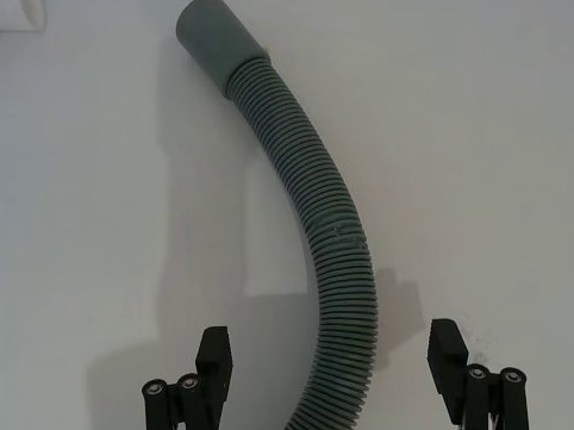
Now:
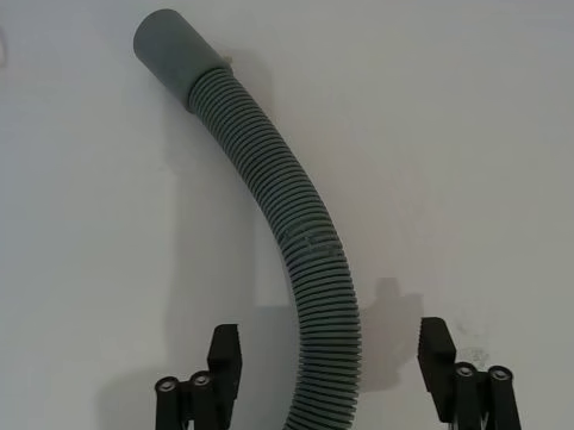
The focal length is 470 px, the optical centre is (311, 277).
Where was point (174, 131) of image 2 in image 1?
[203, 112]
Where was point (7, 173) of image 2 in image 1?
[37, 134]
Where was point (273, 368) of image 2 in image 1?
[276, 346]
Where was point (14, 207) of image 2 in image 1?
[41, 168]
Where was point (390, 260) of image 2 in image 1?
[396, 255]
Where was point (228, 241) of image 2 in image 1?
[245, 222]
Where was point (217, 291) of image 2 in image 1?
[230, 268]
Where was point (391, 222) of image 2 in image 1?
[400, 219]
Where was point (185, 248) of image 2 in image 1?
[203, 224]
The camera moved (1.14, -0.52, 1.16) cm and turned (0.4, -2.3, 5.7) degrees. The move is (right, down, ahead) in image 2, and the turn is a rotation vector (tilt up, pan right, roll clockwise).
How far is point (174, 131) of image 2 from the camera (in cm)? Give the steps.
In image 1: (203, 112)
Lens distortion: small
With the camera's turn undone = (203, 112) rotated by (-0.4, 2.3, -5.7) degrees = (207, 128)
Parallax in x = 207 - 174 = 33 px
Pixels from centre = 207 - 311 = -104 px
Depth = (focal length * move right - pixels from centre * move ahead) / parallax = (470 * 1.14 - (-104) * 1.16) / 33 = (535.8 - (-120.64)) / 33 = 656.44 / 33 = 19.9 cm
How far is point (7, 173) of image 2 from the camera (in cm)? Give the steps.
In image 1: (37, 134)
Lens distortion: small
With the camera's turn undone = (37, 134) rotated by (-0.4, 2.3, -5.7) degrees = (50, 167)
Parallax in x = 50 - 7 = 43 px
Pixels from centre = 50 - 311 = -261 px
Depth = (focal length * move right - pixels from centre * move ahead) / parallax = (470 * 1.14 - (-261) * 1.16) / 43 = (535.8 - (-302.76)) / 43 = 838.56 / 43 = 19.5 cm
